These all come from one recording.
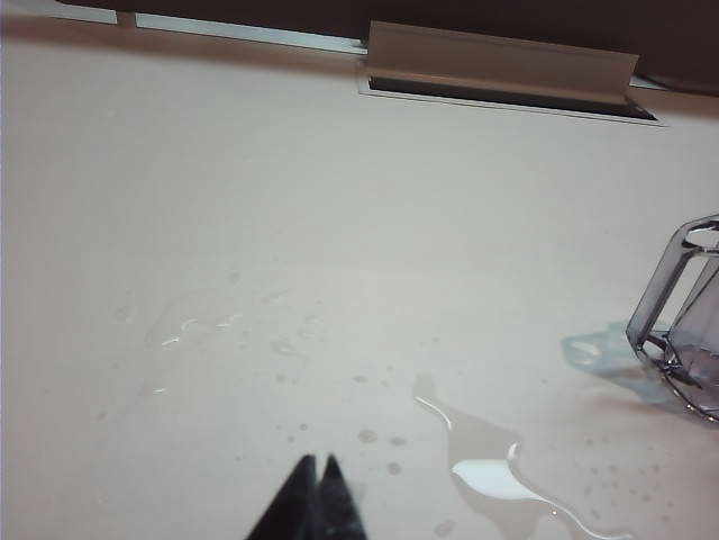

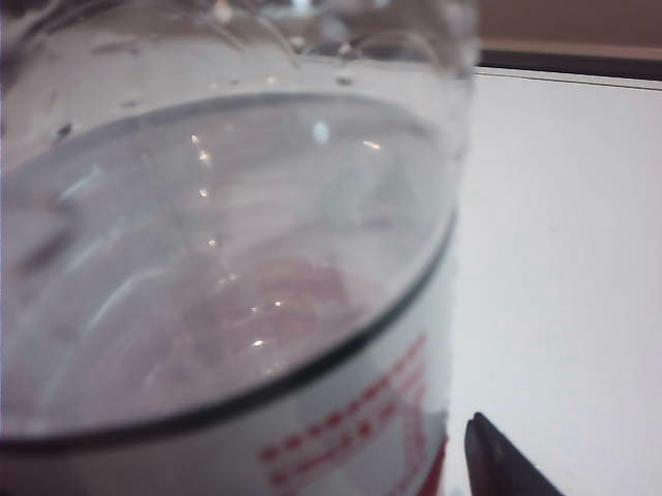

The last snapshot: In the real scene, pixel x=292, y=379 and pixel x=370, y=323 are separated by 1.7 inches, point to point.
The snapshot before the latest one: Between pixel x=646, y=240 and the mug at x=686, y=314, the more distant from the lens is pixel x=646, y=240.
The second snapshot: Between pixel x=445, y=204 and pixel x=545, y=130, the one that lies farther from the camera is pixel x=545, y=130.
